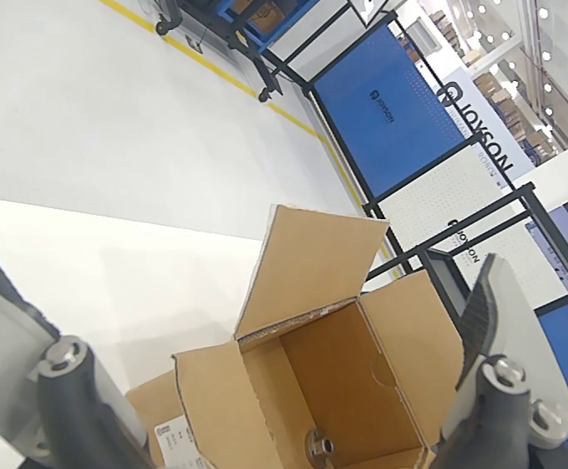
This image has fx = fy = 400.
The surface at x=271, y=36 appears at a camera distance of 3.33 meters.
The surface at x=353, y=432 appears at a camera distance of 0.59 meters.
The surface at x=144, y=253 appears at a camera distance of 0.52 meters.
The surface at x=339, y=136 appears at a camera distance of 3.83 meters.
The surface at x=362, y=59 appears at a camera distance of 3.75 meters.
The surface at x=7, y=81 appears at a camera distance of 1.37 meters.
